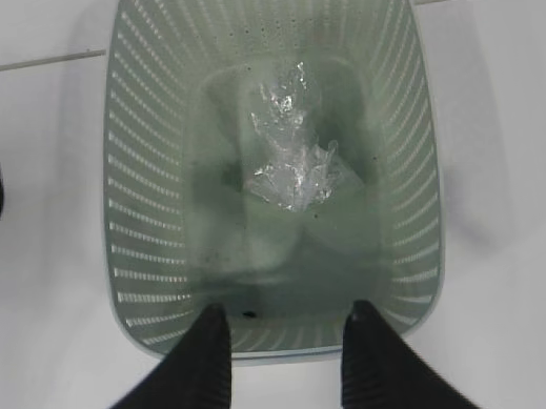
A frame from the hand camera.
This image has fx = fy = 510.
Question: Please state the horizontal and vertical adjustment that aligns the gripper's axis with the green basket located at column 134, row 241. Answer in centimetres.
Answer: Aligning the claw with the green basket located at column 134, row 241 in the tool frame takes 7.3 cm left and 5.0 cm down.

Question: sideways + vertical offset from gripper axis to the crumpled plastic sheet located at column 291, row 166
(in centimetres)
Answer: To center the crumpled plastic sheet located at column 291, row 166 on the tool axis, the gripper moves 0.8 cm right and 2.5 cm down.

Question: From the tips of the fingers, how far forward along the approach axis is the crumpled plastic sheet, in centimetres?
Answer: Estimated 17.4 cm.

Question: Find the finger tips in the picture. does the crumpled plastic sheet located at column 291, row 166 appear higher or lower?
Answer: In the picture, the crumpled plastic sheet located at column 291, row 166 appears higher than the finger tips.

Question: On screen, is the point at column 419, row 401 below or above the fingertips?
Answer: In the photo, the point at column 419, row 401 is below the fingertips.

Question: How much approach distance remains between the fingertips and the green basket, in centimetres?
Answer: Around 13.4 cm forward.

